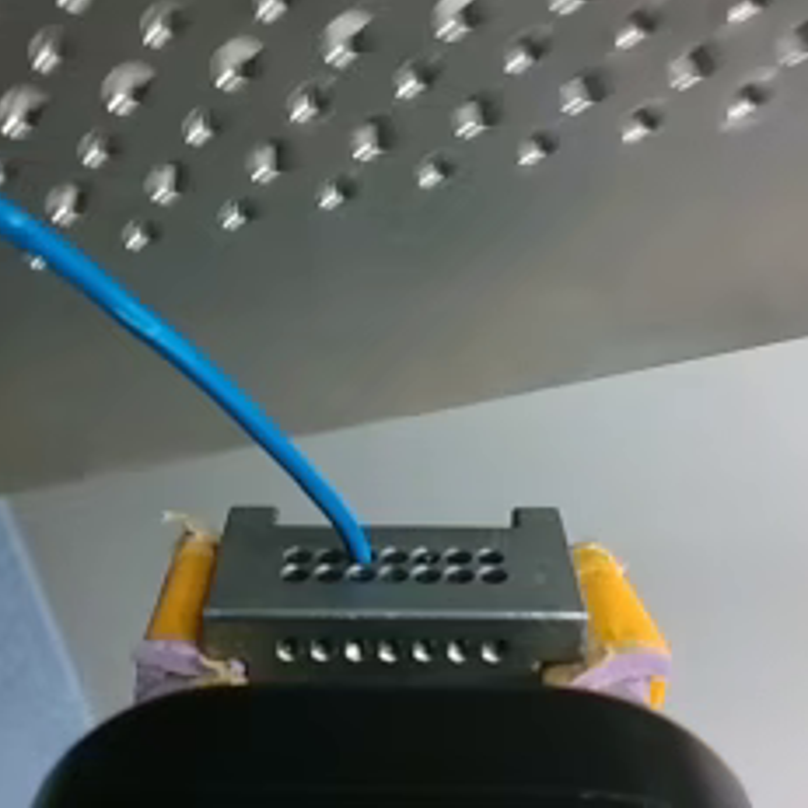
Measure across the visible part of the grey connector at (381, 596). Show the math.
Actual size ≈ 4.0 cm
Edges: (208, 596), (578, 596)
Size in pixels = 578 - 208 = 370 px
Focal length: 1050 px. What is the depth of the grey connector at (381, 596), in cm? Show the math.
Depth = focal length · actual size / size in pixels = 1050 · 4.0 / 370 = 11.4 cm
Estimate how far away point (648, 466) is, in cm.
42.7
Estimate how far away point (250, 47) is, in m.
0.183
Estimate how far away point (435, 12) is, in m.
0.181
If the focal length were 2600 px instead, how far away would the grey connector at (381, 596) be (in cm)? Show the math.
Depth = focal length · actual size / size in pixels = 2600 · 4.0 / 370 = 28.1 cm
